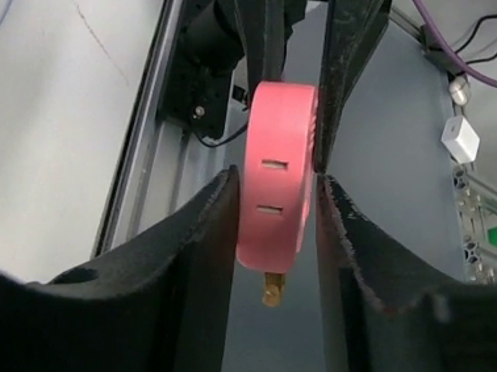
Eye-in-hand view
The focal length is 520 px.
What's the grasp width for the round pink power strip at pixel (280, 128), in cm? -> 2 cm
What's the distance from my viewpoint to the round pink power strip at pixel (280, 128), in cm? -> 14 cm
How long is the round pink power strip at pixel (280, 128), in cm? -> 5 cm
